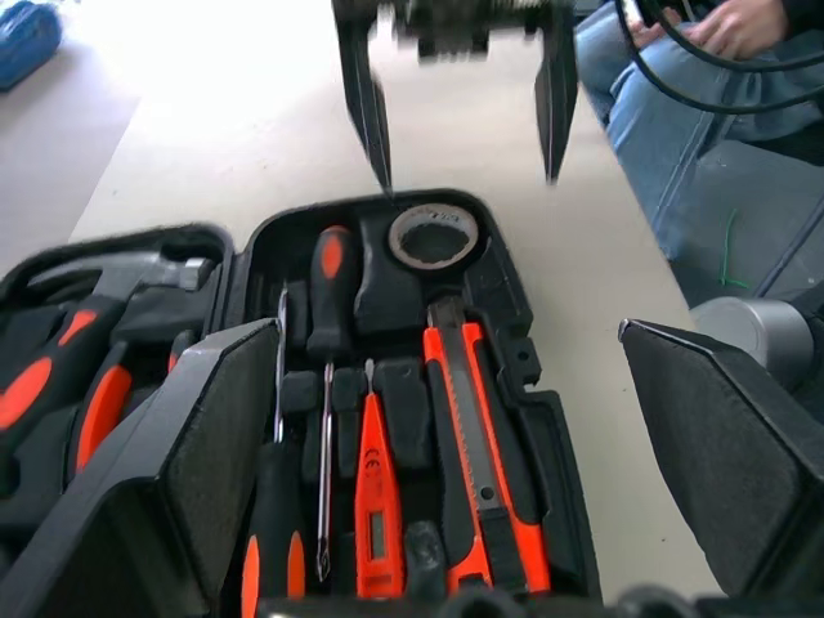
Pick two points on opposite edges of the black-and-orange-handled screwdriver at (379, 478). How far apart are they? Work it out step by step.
Real span ≈ 1.5 cm
Edge pixels: (357, 479), (396, 478)
Apparent span = √((396 - 357)² + (479 - 478)²) = 39 px
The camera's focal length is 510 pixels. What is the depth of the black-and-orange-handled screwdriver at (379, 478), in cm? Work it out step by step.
Depth = focal length × real span / apparent span = 510 × 1.5 / 39 = 19.6 cm
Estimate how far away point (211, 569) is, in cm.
7.0
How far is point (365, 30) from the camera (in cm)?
21.3
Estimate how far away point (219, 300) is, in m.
0.26
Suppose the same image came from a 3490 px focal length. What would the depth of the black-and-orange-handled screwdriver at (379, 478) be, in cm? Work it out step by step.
Depth = focal length × real span / apparent span = 3490 × 1.5 / 39 = 134.2 cm
